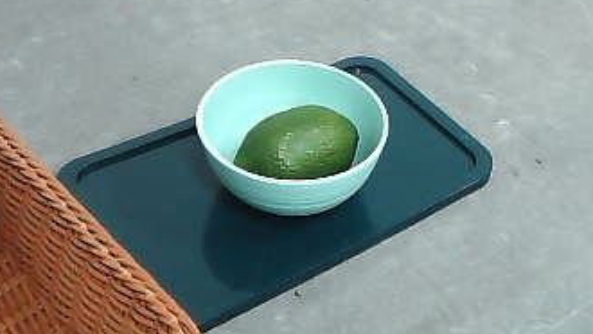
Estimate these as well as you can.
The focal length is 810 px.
**Question:** If this photo were cut into a left photo and a right photo, which one, right or left, would the wicker basket at column 78, row 313 mostly be missing from?
A: left B: right
**Answer:** B

**Question:** From the viewpoint of someone looking out from the camera, is the wicker basket at column 78, row 313 on their left or right?
A: left B: right
**Answer:** A

